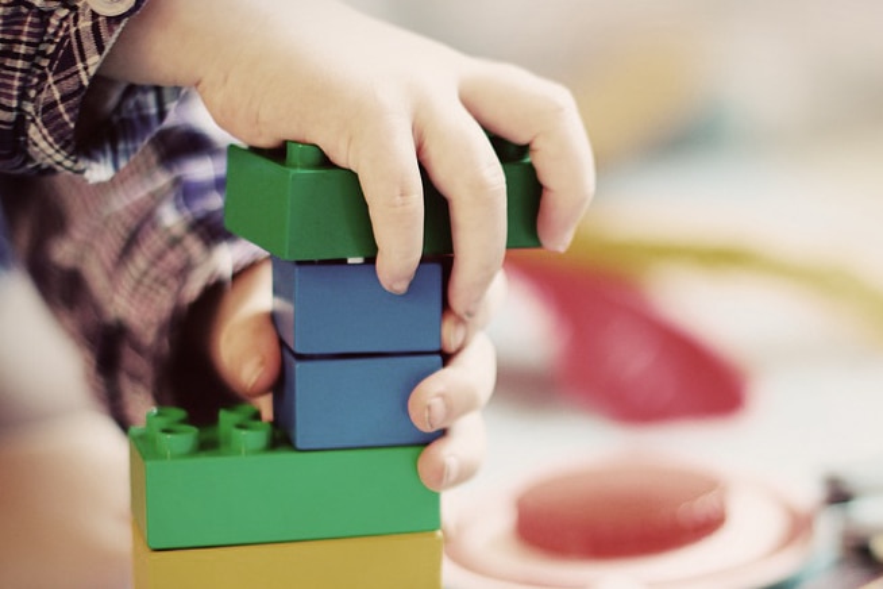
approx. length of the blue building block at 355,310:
0.035 meters
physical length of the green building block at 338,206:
0.064 meters
